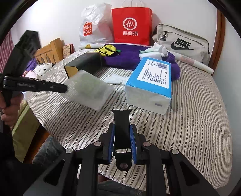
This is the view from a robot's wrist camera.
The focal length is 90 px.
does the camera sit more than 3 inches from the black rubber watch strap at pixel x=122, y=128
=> yes
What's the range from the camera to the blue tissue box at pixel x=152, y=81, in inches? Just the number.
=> 6.6
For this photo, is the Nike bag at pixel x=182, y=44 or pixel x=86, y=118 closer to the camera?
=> pixel x=86, y=118
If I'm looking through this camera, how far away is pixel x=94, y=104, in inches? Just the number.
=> 7.6
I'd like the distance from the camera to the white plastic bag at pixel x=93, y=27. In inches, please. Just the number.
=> 16.4
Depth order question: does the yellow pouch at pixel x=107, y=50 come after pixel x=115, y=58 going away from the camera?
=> yes
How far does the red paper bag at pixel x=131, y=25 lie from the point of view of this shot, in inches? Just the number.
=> 15.8
